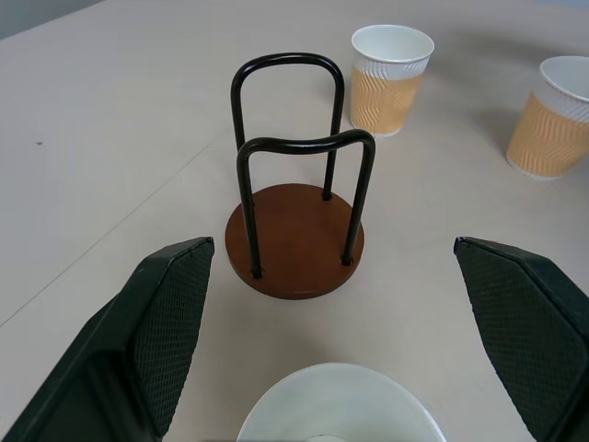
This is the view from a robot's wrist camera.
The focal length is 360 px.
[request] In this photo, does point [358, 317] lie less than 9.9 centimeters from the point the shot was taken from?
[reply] No.
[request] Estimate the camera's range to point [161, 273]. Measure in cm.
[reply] ~7.2 centimeters.
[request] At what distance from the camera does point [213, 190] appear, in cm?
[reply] ~32.2 centimeters.
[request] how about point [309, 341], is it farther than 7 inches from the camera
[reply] Yes.
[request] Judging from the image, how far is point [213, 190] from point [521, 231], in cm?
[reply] ~26.0 centimeters.
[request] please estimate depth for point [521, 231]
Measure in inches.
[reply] ~11.5 inches.
